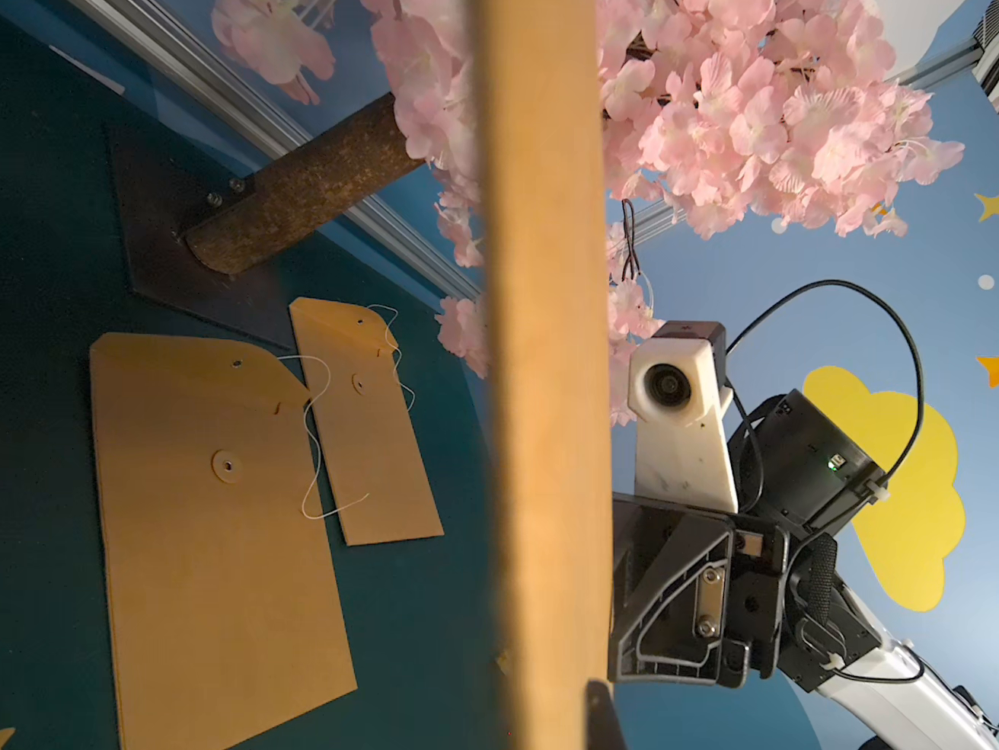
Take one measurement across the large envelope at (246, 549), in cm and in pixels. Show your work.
True size ≈ 15.4 cm
Edge pixels: (105, 563), (328, 542)
Size in the image = √((328 − 105)² + (563 − 542)²) = 224 px
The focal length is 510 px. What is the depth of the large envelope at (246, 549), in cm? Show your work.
Distance from the camera = focal length × true size ÷ size in the image = 510 × 15.4 ÷ 224 = 35.1 cm
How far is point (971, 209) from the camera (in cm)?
76.7
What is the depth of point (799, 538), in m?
0.27
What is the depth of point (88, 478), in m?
0.28
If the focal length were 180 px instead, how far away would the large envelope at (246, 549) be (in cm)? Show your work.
Distance from the camera = focal length × true size ÷ size in the image = 180 × 15.4 ÷ 224 = 12.4 cm
